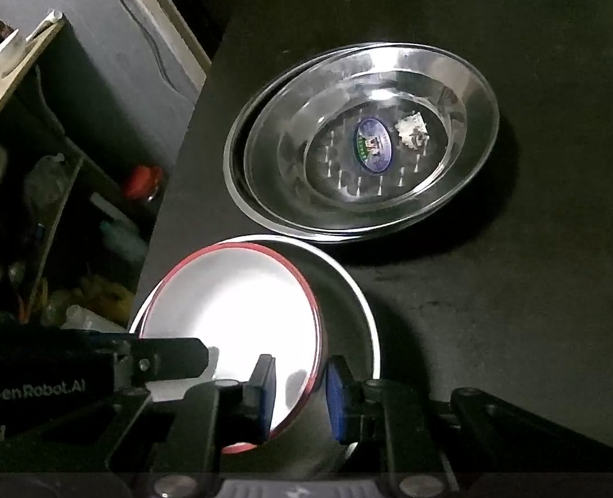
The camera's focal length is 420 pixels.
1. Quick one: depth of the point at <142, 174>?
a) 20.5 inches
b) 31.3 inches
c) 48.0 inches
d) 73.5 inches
c) 48.0 inches
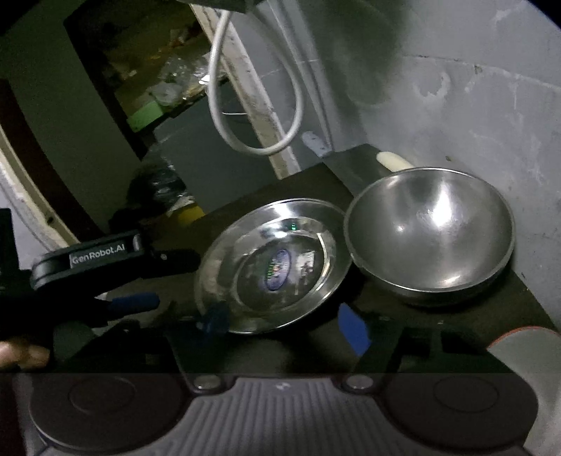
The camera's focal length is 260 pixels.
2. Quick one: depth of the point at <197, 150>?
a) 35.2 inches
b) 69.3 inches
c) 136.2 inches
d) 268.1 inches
a) 35.2 inches
